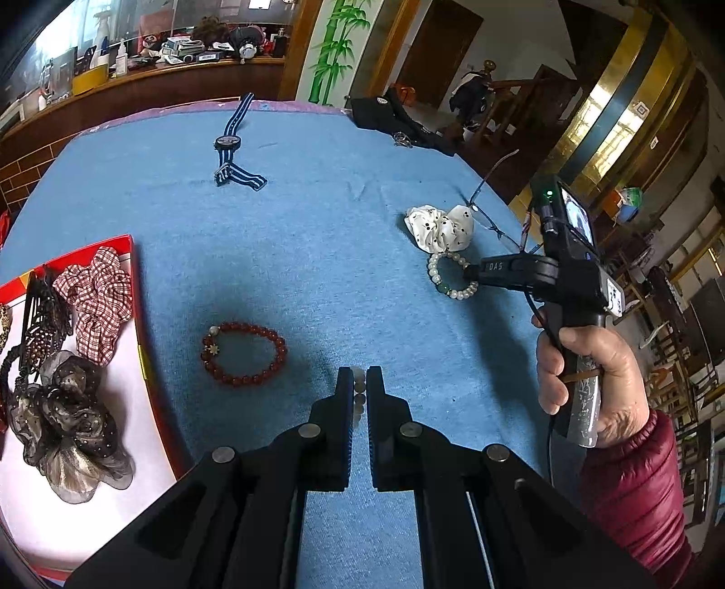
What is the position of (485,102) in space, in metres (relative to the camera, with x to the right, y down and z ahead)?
(1.292, -2.067, 2.093)

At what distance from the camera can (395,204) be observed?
1.183 ft

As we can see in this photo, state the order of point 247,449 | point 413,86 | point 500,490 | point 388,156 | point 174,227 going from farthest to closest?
point 413,86 → point 388,156 → point 174,227 → point 247,449 → point 500,490

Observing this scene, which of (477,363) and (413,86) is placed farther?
(413,86)

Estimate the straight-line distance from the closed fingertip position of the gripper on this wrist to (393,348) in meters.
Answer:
0.110

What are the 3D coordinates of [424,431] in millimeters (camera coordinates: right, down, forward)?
(20, 40, 79)

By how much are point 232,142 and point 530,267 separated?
40.5 cm

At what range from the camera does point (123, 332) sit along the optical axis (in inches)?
6.30

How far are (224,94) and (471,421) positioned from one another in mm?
823

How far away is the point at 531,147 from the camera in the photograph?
222.9cm

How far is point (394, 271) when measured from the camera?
28.8cm

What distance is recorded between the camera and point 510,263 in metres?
0.196

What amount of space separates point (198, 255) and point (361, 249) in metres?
0.167

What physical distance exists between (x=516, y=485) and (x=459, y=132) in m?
3.277

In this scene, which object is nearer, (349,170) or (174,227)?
(174,227)

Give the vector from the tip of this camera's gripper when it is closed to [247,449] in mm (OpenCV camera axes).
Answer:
(-76, 64, 27)

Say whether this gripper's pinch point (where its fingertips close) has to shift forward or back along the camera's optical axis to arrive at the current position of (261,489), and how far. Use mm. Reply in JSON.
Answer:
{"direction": "back", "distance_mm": 75}

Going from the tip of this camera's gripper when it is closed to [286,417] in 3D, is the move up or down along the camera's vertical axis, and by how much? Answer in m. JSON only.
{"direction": "down", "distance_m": 0.045}

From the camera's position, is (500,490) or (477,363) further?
(477,363)

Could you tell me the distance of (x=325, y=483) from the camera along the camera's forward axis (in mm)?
68

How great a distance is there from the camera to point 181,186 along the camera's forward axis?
0.266 m

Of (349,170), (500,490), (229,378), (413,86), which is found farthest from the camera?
(413,86)

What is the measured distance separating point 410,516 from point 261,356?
0.547 feet

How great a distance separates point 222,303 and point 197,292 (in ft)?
0.086

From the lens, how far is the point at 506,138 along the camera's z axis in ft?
7.898

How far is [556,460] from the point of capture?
21.2cm

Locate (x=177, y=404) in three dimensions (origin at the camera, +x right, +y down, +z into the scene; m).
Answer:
(-0.128, 0.072, 0.156)
